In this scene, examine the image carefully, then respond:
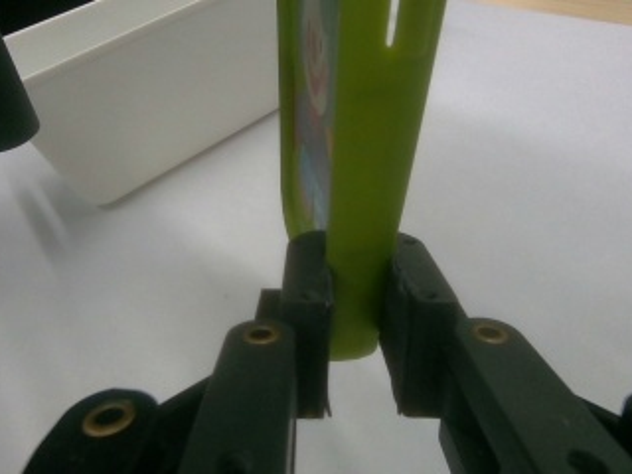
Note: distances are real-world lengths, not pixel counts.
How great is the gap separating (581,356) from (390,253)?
5.15 inches

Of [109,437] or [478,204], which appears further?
[478,204]

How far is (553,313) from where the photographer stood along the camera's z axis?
0.184 meters

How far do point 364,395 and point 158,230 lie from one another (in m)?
0.166

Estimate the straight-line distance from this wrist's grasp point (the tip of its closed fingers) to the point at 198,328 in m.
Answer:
0.125

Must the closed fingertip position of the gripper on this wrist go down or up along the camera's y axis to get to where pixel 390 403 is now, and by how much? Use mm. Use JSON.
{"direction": "down", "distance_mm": 60}

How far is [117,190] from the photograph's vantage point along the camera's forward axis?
0.289 metres

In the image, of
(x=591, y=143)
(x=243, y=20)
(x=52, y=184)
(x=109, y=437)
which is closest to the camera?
(x=109, y=437)

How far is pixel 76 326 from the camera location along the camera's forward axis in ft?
0.744

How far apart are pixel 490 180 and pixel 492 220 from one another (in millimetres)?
32

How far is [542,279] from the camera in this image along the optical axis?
196mm

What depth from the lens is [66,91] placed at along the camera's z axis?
241 mm

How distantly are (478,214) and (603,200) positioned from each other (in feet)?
0.204

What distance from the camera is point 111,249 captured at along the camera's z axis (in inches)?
10.40

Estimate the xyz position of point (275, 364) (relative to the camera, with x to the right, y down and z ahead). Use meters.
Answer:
(-0.006, 0.019, 0.064)

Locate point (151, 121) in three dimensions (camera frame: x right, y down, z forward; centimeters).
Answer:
(-10.7, -7.5, 27.7)

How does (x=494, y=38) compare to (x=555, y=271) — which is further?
(x=494, y=38)

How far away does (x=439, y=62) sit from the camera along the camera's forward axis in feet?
1.138

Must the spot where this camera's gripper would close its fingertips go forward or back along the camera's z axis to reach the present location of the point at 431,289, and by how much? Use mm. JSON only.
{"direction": "back", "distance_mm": 36}

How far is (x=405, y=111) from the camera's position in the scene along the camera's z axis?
6.9 centimetres

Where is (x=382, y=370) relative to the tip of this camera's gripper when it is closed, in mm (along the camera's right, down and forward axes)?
(20, 50, 68)

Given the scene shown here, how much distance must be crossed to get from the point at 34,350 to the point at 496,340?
9.29 inches

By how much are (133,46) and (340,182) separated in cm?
22.7

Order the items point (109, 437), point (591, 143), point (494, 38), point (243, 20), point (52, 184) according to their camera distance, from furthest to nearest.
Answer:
point (494, 38) > point (52, 184) > point (243, 20) > point (591, 143) > point (109, 437)

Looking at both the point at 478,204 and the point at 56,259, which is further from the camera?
the point at 56,259

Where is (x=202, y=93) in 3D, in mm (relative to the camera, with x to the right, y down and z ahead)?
(-76, -96, 288)

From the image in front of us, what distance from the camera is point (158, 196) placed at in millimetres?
291
